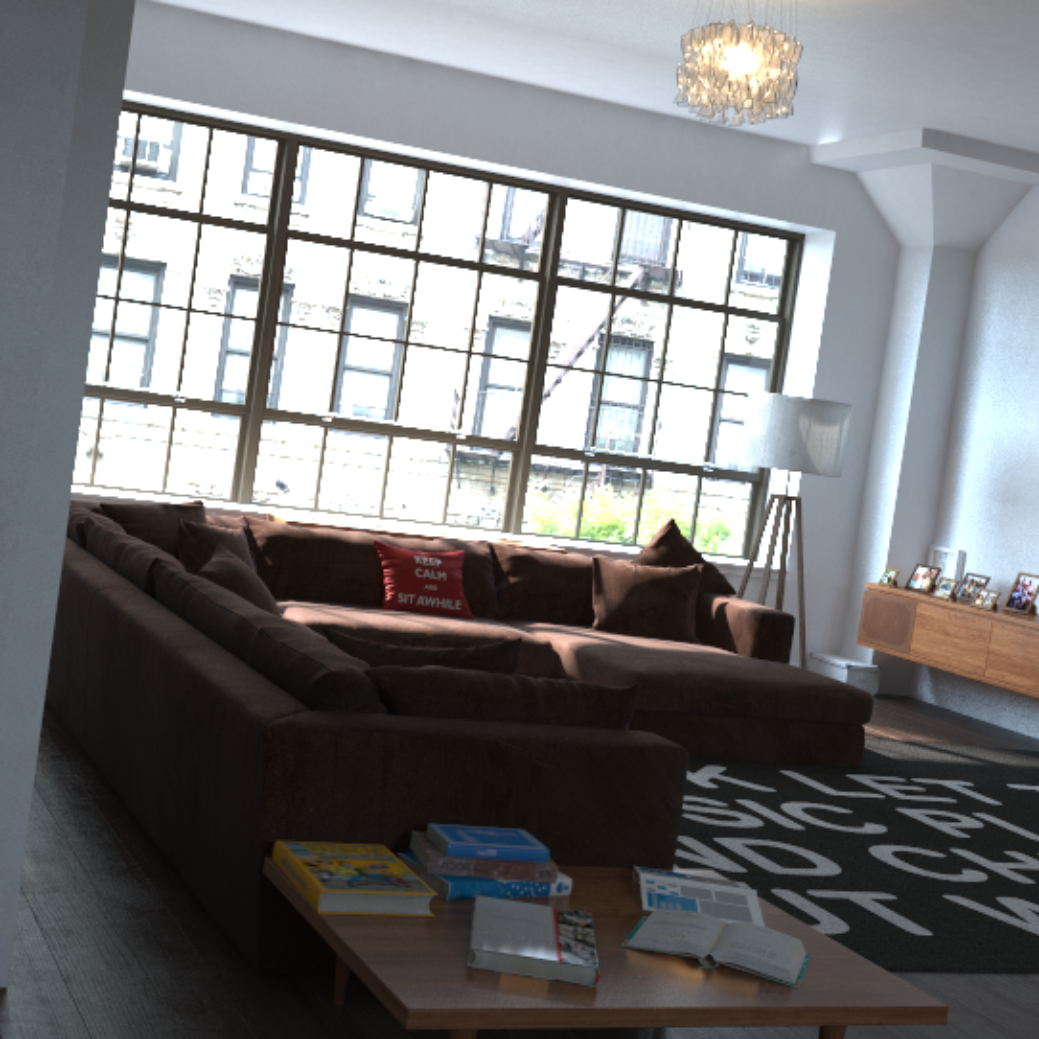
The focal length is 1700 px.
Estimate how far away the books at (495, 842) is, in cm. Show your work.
Endpoints: (429, 839), (546, 846)
Physical size ≈ 24.9 cm
Size in the image = √((546 − 429)² + (846 − 839)²) = 117 px
Depth = focal length × physical size ÷ size in the image = 1700 × 24.9 ÷ 117 = 361.8 cm
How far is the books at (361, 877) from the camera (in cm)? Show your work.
Endpoints: (273, 847), (430, 913)
Physical size ≈ 34.3 cm
Size in the image = √((430 − 273)² + (913 − 847)²) = 170 px
Depth = focal length × physical size ÷ size in the image = 1700 × 34.3 ÷ 170 = 343.0 cm
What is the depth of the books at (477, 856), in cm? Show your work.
Endpoints: (410, 847), (550, 855)
Physical size ≈ 29.8 cm
Size in the image = √((550 − 410)² + (855 − 847)²) = 140 px
Depth = focal length × physical size ÷ size in the image = 1700 × 29.8 ÷ 140 = 361.9 cm
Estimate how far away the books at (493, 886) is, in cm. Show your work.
Endpoints: (405, 864), (572, 888)
Physical size ≈ 35.8 cm
Size in the image = √((572 − 405)² + (888 − 864)²) = 169 px
Depth = focal length × physical size ÷ size in the image = 1700 × 35.8 ÷ 169 = 360.1 cm
